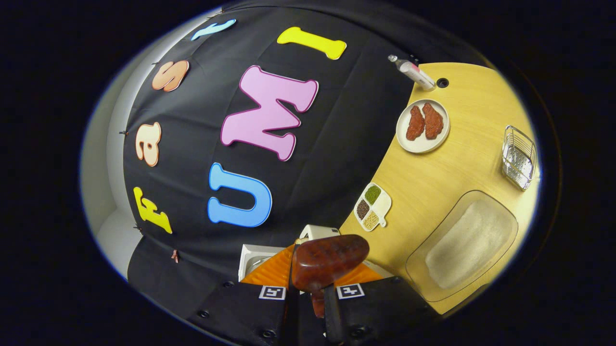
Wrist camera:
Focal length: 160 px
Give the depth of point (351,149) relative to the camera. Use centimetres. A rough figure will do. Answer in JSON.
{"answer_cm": 61}
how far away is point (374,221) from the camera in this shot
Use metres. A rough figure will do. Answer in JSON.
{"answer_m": 0.48}
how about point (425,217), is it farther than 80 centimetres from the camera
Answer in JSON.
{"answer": false}
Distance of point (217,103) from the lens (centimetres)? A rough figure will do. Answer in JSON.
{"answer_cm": 47}
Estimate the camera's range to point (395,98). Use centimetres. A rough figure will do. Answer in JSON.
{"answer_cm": 54}
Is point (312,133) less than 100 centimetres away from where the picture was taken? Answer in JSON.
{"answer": true}
